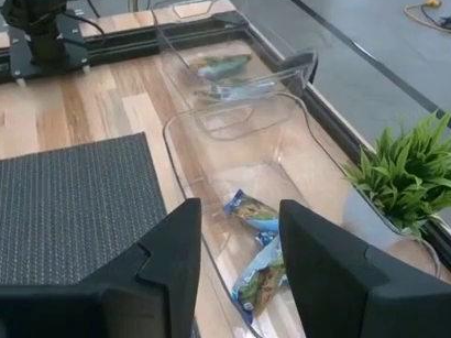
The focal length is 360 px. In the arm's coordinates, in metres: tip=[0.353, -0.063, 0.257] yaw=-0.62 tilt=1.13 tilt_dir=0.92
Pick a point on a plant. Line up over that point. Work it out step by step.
Plant: at (418, 177)
Going straight down, the gripper lands: below the picture
Error right in the picture ≈ 0.184 m
Error up in the picture ≈ 0.142 m
Picture right, in the arm's axes = (cos(yaw), sin(yaw)) = (cos(-0.62), sin(-0.62)) = (0.814, -0.581)
Picture up, in the arm's axes = (-sin(yaw), cos(yaw)) = (0.581, 0.814)
Move = error right · picture right + error up · picture up = 0.184 · (0.814, -0.581) + 0.142 · (0.581, 0.814) = (0.232, 0.009) m
Goal = tip + move = (0.353, -0.063) + (0.232, 0.009) = (0.585, -0.054) m
Length of the move = √(0.232² + 0.009²) = 0.232 m
Lined up before the move (within 0.02 m)? 0.232 ≥ 0.02, so no
